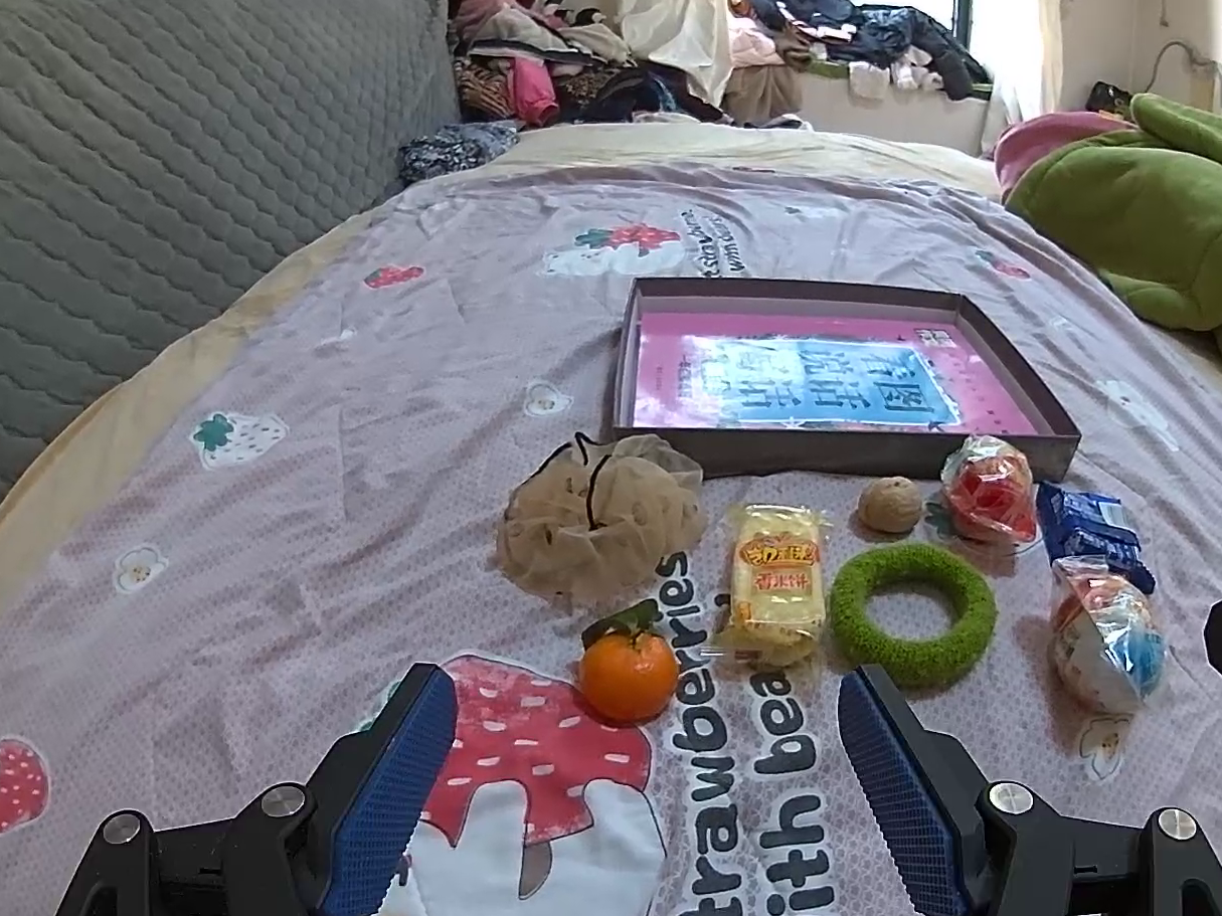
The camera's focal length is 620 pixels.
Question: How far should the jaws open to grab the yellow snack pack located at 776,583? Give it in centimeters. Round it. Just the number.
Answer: 4

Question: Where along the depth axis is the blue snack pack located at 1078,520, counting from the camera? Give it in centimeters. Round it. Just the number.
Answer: 28

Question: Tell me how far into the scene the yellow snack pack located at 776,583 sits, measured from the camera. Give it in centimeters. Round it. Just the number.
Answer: 26

